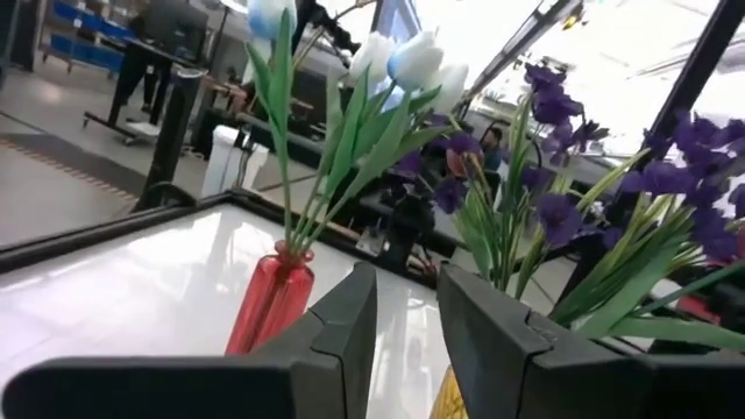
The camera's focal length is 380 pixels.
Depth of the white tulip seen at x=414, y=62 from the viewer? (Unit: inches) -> Looks like 11.7 in.
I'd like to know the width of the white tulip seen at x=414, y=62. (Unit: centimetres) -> Roughly 4.3 cm.
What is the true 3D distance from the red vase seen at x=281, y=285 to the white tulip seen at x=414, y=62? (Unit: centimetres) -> Straight line: 21.4 cm.
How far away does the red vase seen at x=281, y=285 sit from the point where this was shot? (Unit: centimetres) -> I'd estimate 32.0 cm.
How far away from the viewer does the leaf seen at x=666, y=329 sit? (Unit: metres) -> About 0.259 m.
